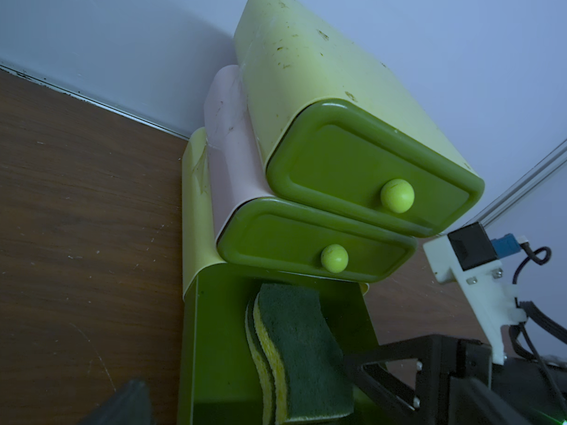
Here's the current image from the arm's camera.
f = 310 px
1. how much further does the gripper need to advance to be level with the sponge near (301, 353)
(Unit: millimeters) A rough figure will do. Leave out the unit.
125
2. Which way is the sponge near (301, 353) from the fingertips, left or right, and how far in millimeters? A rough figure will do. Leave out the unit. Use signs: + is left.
-3
